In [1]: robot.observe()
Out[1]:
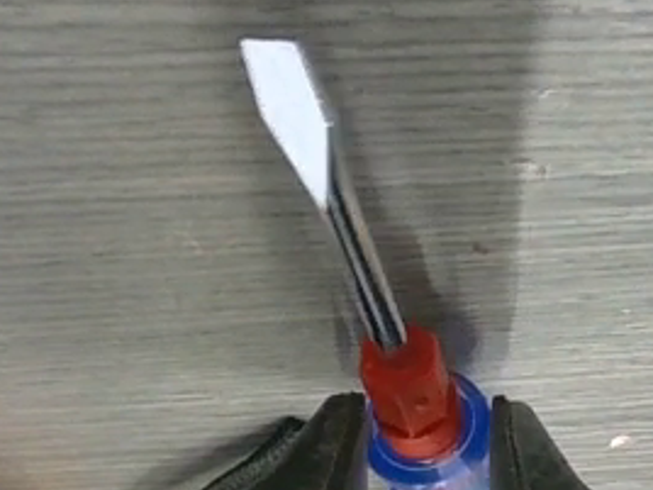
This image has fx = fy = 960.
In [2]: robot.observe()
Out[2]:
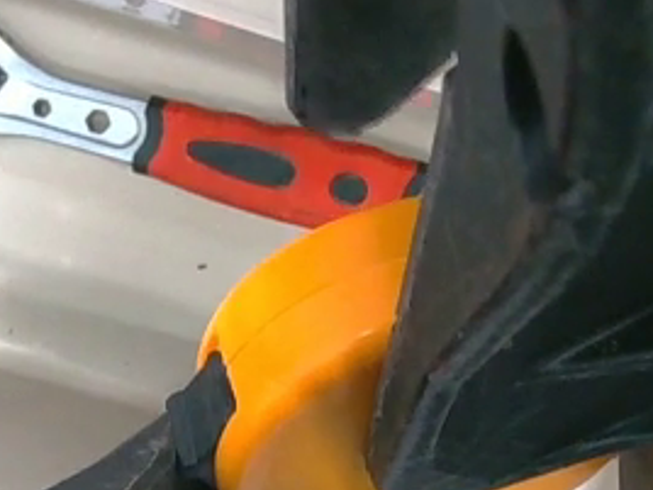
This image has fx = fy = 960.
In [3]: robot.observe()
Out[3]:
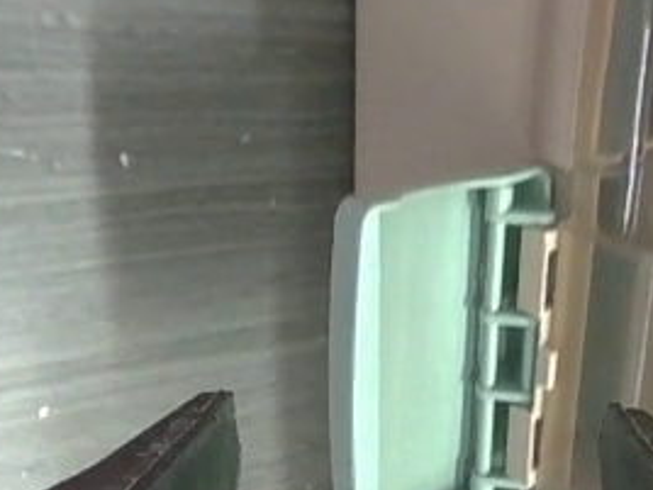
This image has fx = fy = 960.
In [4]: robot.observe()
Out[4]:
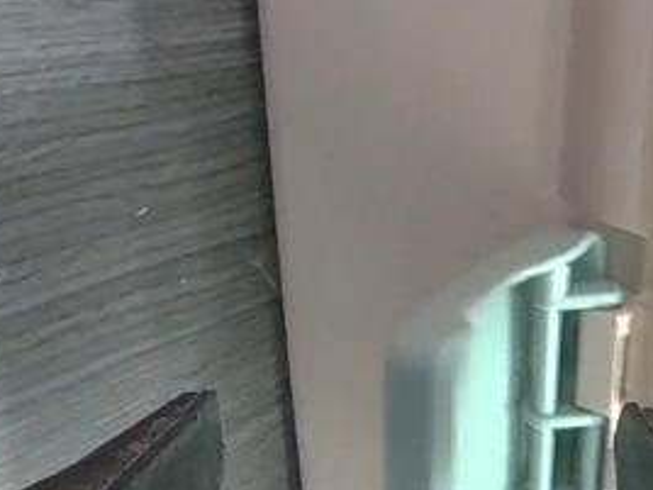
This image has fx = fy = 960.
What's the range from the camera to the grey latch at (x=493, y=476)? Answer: 17.4 cm
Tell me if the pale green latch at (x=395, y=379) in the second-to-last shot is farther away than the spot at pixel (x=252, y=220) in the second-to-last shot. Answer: Nope
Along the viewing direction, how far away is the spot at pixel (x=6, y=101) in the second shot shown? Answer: 36.6 cm
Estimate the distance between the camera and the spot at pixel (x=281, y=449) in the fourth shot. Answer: 27.3 cm
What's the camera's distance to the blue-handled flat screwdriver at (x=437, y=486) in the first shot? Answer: 14.9 cm
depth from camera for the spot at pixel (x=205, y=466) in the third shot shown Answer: 12.6 cm
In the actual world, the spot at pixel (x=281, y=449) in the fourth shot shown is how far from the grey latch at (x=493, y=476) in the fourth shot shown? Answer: 10.9 cm
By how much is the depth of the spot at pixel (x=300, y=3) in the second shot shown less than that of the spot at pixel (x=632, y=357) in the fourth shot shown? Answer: 4.3 cm
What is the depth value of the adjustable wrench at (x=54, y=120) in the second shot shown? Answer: 36.6 cm
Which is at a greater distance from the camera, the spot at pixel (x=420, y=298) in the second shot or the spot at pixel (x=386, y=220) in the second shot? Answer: The spot at pixel (x=386, y=220) in the second shot
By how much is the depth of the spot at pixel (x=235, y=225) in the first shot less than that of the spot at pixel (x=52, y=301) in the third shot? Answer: 14.2 cm
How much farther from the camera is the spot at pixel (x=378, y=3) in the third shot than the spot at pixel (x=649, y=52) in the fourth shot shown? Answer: 12.5 cm
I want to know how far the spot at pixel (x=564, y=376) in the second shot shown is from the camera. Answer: 8.5 cm
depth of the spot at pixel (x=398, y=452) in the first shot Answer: 14.4 cm
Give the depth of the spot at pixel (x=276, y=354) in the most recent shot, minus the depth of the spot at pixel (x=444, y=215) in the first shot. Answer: 14.1 cm
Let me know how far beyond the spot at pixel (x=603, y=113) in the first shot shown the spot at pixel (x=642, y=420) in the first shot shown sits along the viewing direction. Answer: 6.6 cm
